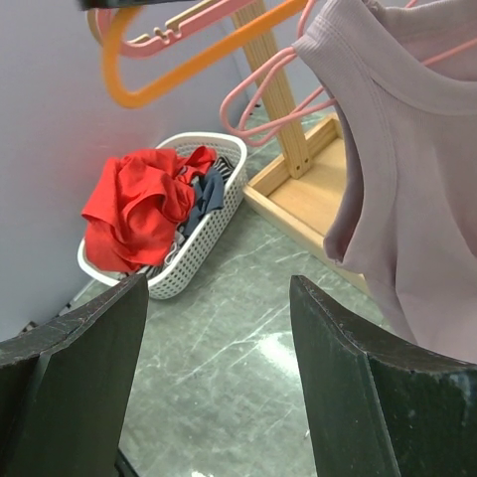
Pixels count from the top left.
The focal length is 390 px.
Prompt: If an object sitting exactly at the photo's centre swapped places with the red garment at (141, 198), which way would that object move, left or right?
A. right B. left
Response: B.

Prompt: Which direction, right or left, would a camera pan that heads away from the red garment at (141, 198)?
A. left B. right
Response: B.

